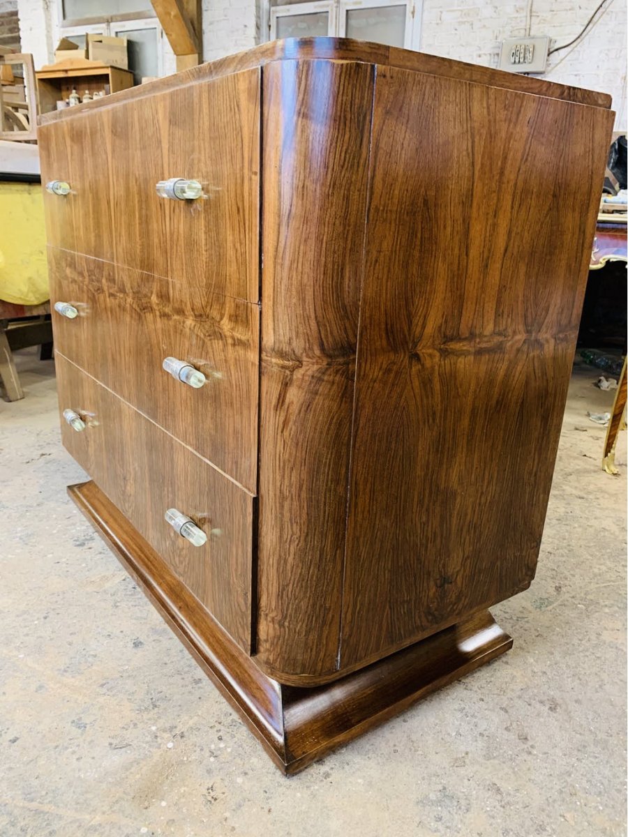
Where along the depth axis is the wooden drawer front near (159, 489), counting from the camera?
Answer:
122.9 cm
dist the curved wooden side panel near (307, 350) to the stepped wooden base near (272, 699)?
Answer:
50.4 cm
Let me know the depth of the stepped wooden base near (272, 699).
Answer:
109.9 cm
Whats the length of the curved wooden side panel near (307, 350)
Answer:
68.6 cm
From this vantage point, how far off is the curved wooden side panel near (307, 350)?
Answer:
90.1 cm
